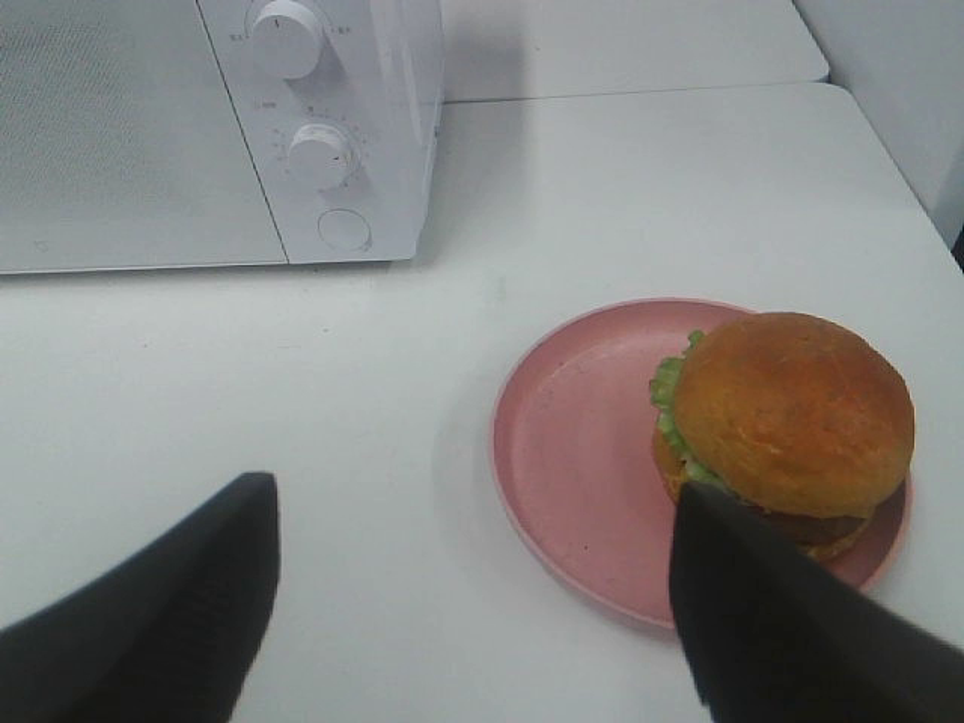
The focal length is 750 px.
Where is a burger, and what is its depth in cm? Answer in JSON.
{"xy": [791, 414], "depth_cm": 30.7}
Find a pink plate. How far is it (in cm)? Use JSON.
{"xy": [573, 451], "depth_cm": 42.1}
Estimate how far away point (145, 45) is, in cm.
41.6
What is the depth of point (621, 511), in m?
0.392
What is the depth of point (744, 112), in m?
0.645
